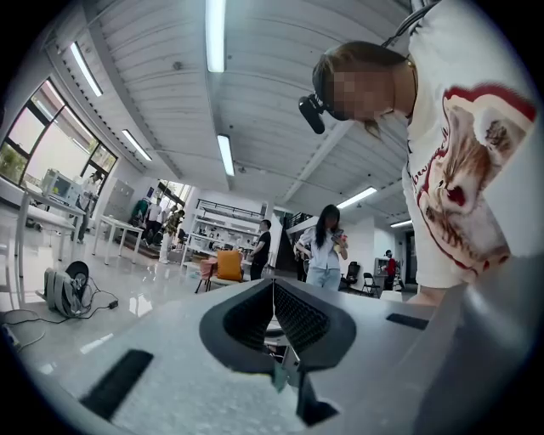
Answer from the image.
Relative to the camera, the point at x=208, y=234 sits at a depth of 356.2 centimetres.
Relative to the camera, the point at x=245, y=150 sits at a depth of 257.5 centimetres.
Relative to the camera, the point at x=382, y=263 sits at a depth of 347.7 centimetres.
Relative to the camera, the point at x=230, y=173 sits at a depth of 287.3 centimetres.
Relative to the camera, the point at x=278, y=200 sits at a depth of 447.4 centimetres.
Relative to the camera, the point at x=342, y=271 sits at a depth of 460.1 centimetres.
